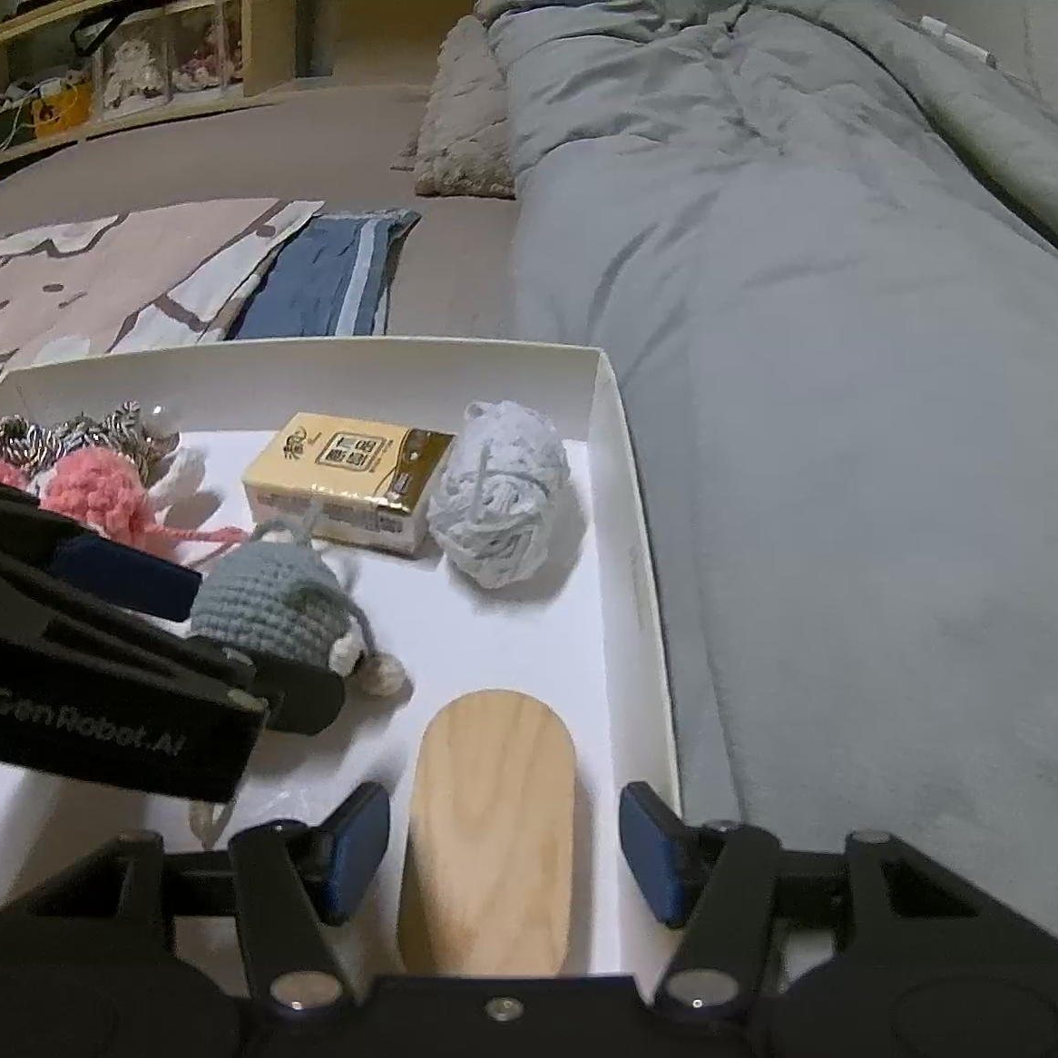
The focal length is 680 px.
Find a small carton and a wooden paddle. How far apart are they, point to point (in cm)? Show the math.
Small carton: pixel (367, 475), depth ≈ 24.8 cm
Wooden paddle: pixel (493, 808), depth ≈ 17.4 cm
Offset across the image ≈ 11.7 cm
Depth offset = 24.8 − 17.4 = 7.4 cm
Total distance = √(offset across the image² + depth offset²) = √(11.7² + 7.4²) = 13.8 cm
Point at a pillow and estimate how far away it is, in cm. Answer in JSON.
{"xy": [462, 152], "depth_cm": 57.6}
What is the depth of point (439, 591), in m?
0.249
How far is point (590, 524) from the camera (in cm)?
27.5
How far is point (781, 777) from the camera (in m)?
0.129
